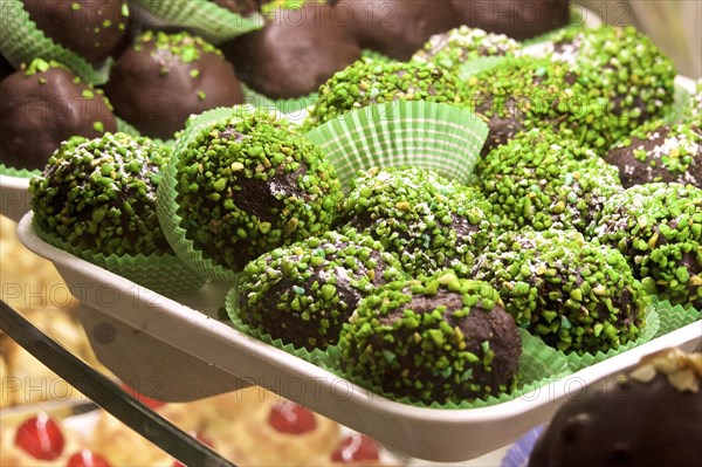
> Sanity check: how long is the chocolate ball pastry near (432, 342) really? Round it. Use a full sentence.
The physical length of the chocolate ball pastry near (432, 342) comes to roughly 2 in.
> In terms of depth, which comes first from the camera: the pastry in background near (170, 82) or the green striped paper liner near (529, 375)? Use a full sentence.
Comparing the pastry in background near (170, 82) and the green striped paper liner near (529, 375), the smaller distance from the camera belongs to the green striped paper liner.
> How far does the green striped paper liner near (529, 375) extend at its longest? Round it. Use a full sentence.
The longest side of the green striped paper liner near (529, 375) is approximately 3 in.
> Based on this photo, what's the distance between the chocolate ball pastry near (432, 342) and the pastry in background near (170, 82)? Round it. Use a full sentence.
The straight-line distance between the chocolate ball pastry near (432, 342) and the pastry in background near (170, 82) is 9 in.
> Does the pastry in background near (170, 82) surpass 4.7 in in width?
no
